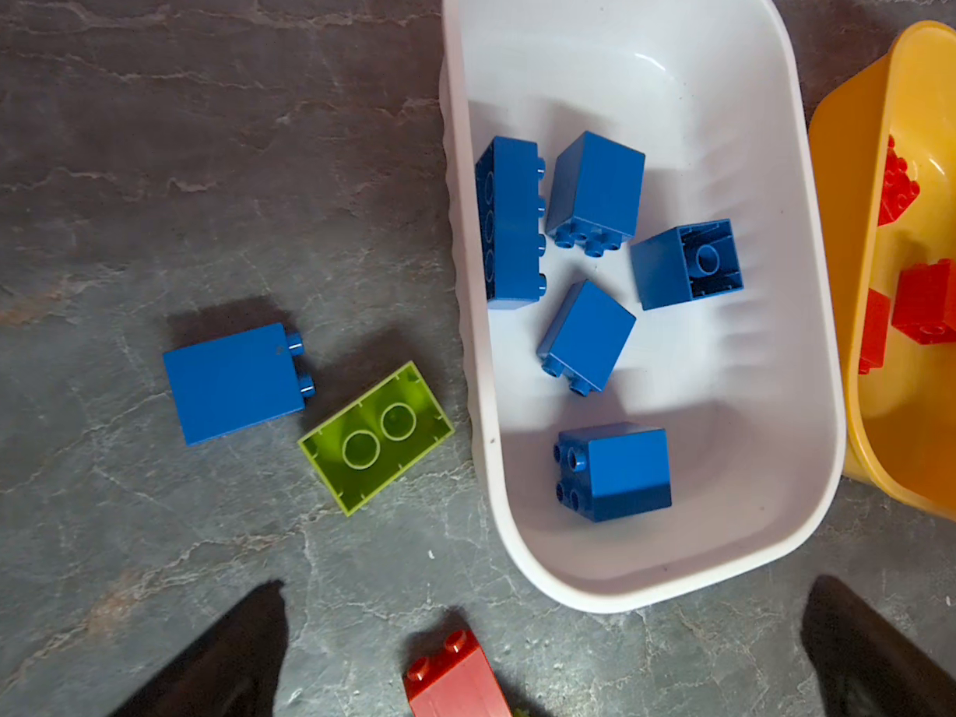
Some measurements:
If the white rounded plastic tub at [611, 29] were picked up and set down at the blue lego at [237, 385], it would have traveled across the image to the left.
To reach the horizontal middle of the picture, the yellow-orange plastic tub at [954, 412] must slide left.
The correct sideways move for the gripper to line up with the blue brick at [590, 327] is to the right.
Along the camera's depth axis, the yellow-orange plastic tub at [954, 412] relative to the blue lego at [237, 385] is farther.
